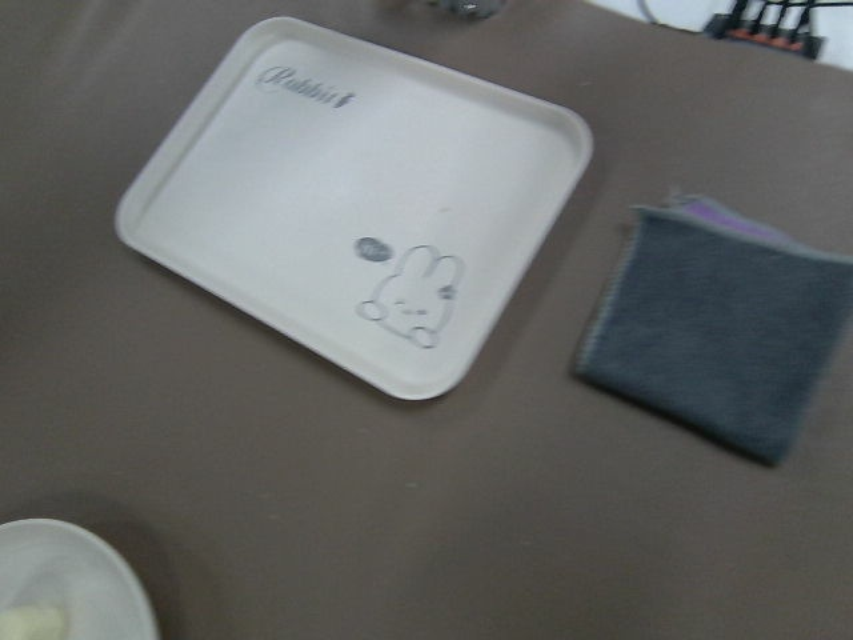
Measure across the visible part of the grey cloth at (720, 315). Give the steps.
Physical size ≈ 12.1 cm
Opposite edges: (680, 419), (754, 233)
Apparent size = √((754 − 680)² + (419 − 233)²) = 200 px
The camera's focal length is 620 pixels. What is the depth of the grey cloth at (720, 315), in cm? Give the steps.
Depth = focal length × physical size / apparent size = 620 × 12.1 / 200 = 37.5 cm
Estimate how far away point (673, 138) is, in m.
0.41
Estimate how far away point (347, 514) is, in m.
0.37
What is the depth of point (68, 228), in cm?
49.5
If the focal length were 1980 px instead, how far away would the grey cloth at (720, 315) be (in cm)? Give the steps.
Depth = focal length × physical size / apparent size = 1980 × 12.1 / 200 = 119.8 cm
